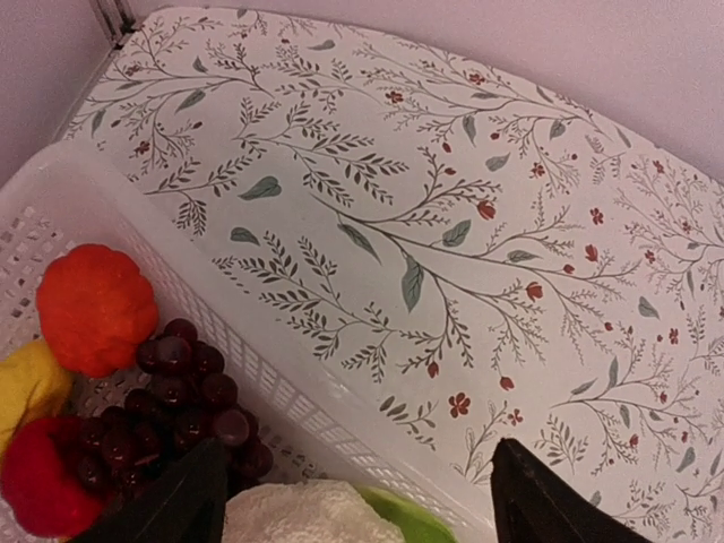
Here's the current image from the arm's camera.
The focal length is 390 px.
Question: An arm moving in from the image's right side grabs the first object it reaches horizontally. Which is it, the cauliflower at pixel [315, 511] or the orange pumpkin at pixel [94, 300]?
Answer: the cauliflower

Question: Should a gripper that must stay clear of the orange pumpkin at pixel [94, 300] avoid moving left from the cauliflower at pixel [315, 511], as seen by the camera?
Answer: yes

